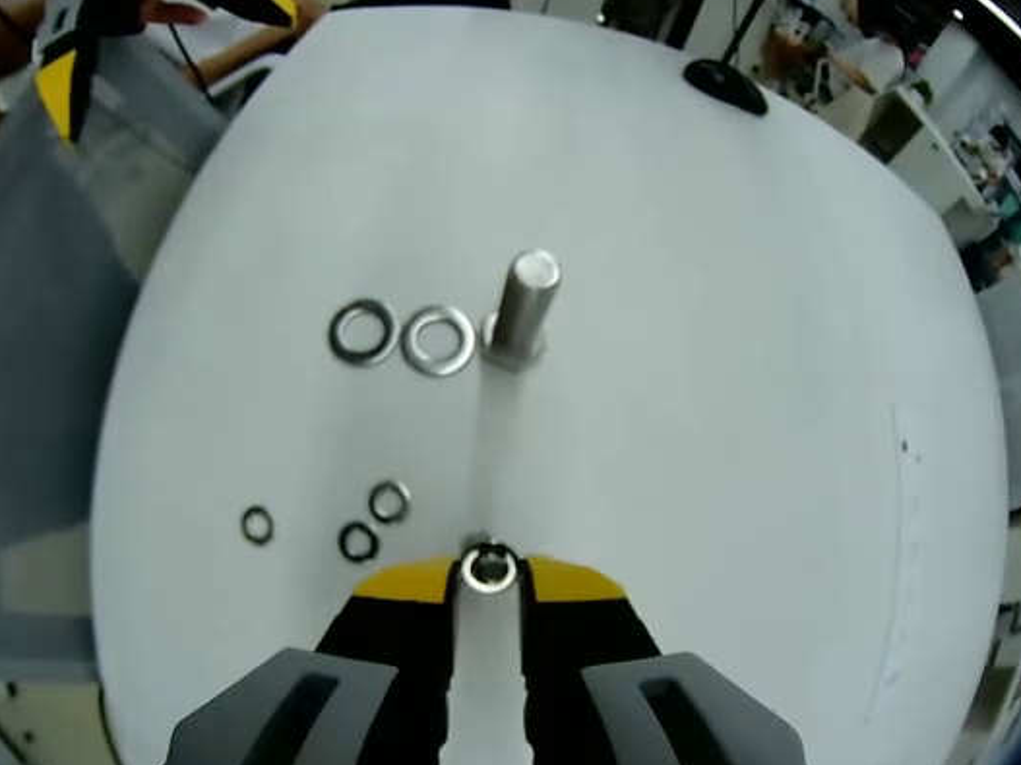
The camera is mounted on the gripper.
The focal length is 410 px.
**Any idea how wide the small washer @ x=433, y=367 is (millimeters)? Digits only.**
35

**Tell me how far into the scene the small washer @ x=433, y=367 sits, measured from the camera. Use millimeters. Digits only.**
192

